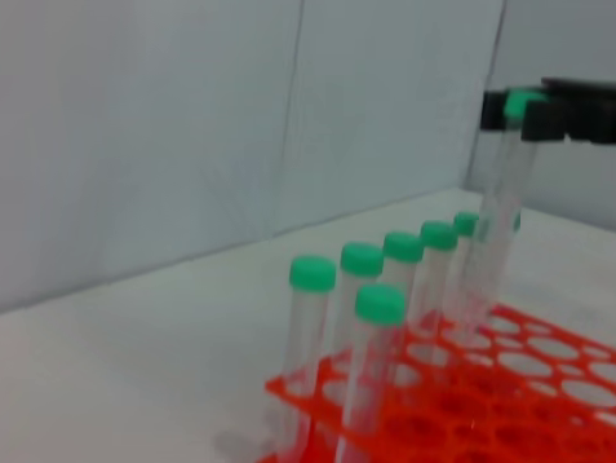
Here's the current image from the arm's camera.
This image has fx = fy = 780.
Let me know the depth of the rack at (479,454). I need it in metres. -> 0.353
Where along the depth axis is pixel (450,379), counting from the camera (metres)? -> 0.417
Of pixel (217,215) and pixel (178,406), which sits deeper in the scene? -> pixel (217,215)
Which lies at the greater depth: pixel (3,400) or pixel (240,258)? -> pixel (240,258)
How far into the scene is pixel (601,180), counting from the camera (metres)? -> 0.925
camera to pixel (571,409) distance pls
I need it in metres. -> 0.399
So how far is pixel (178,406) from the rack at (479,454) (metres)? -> 0.174
